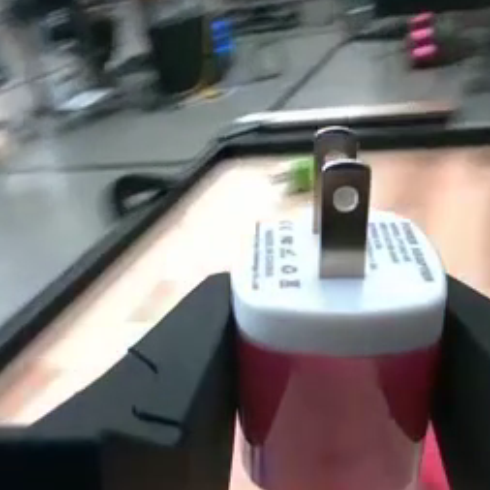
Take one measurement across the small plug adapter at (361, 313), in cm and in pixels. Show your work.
Physical size: about 2.8 cm
Edge pixels: (235, 313), (444, 313)
Apparent size = 444 - 235 = 209 px
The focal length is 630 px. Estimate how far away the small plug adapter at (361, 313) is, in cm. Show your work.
Distance from the camera = focal length * physical size / apparent size = 630 * 2.8 / 209 = 8.4 cm
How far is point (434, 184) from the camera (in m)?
0.61
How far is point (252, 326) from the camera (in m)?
0.08
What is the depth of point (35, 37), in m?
4.22
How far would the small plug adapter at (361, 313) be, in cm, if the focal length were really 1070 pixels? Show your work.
Distance from the camera = focal length * physical size / apparent size = 1070 * 2.8 / 209 = 14.3 cm
